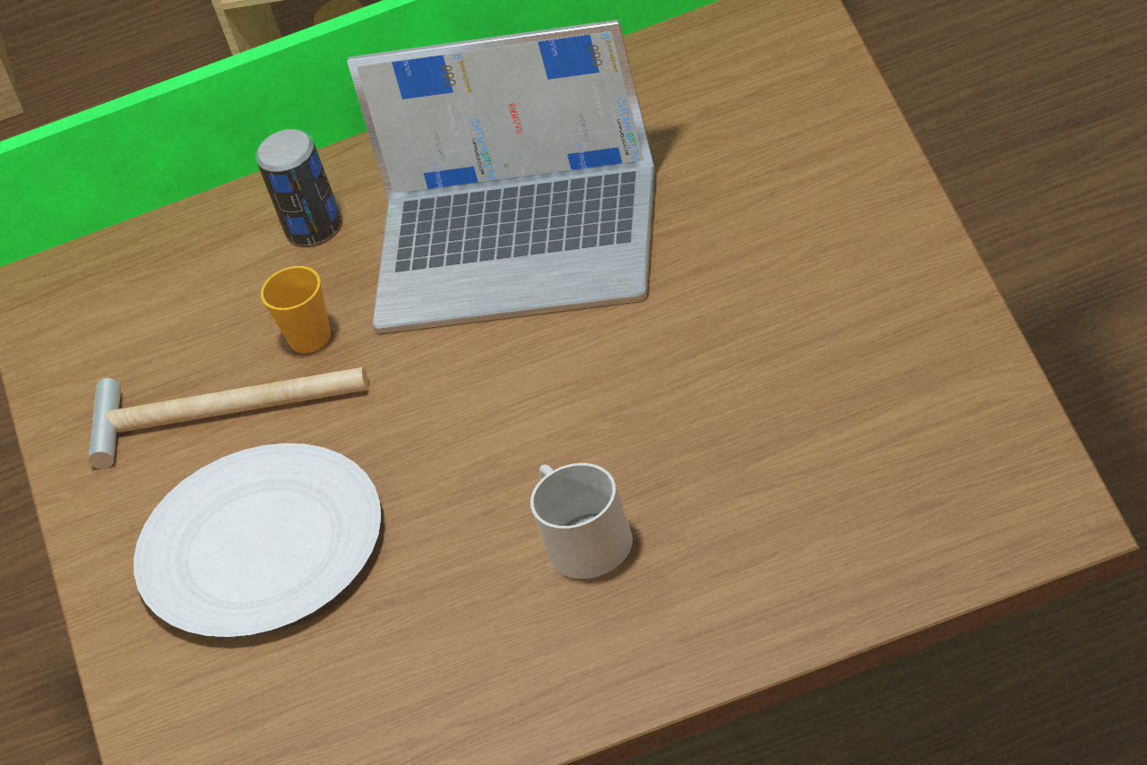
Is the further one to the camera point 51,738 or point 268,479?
point 51,738

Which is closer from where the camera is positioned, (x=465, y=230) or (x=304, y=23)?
(x=465, y=230)

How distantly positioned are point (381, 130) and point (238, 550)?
1.759 ft

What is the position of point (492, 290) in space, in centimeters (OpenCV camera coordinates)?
(-8.7, -9.9, 447.5)

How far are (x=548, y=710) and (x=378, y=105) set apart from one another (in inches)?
31.96

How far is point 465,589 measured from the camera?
13.761 feet

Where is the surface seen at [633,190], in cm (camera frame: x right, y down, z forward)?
(6.5, -20.9, 453.2)

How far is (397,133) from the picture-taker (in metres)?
4.56

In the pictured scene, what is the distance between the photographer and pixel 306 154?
178.50 inches

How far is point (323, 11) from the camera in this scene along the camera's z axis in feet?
18.60

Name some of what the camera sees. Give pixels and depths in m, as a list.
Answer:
- can (298, 187): 4.548 m
- laptop (508, 176): 4.581 m

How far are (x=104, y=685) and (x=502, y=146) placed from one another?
0.77m

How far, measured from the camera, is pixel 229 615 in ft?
13.88

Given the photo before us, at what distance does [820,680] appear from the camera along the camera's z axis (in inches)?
158.53

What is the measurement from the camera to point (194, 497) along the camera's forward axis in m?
4.36

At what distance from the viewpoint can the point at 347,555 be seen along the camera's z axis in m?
4.25

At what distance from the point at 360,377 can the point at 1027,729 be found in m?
1.09

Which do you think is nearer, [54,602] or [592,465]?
[592,465]
